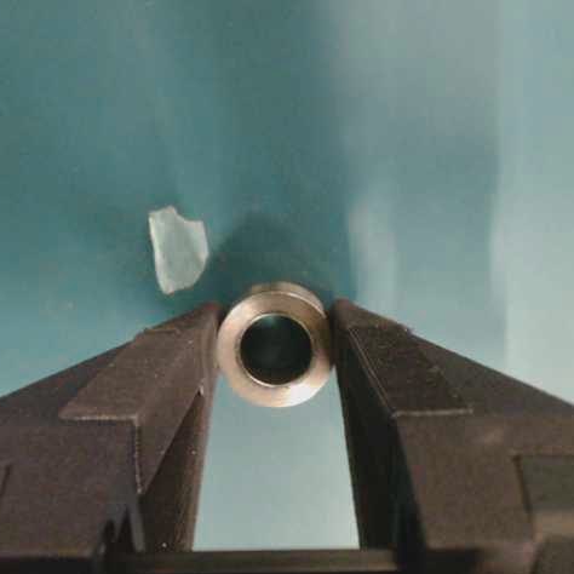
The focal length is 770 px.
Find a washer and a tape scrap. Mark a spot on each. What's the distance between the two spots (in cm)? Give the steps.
Washer: at (275, 345), depth ≈ 17.6 cm
Tape scrap: at (178, 248), depth ≈ 16.7 cm
Gap in the image plane ≈ 3.0 cm
Depth gap = 17.6 − 16.7 = 0.9 cm
Total distance = √(gap in the image plane² + depth gap²) = √(3.0² + 0.9²) = 3.1 cm
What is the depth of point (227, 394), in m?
0.174
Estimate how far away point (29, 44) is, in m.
0.157
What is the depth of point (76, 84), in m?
0.159
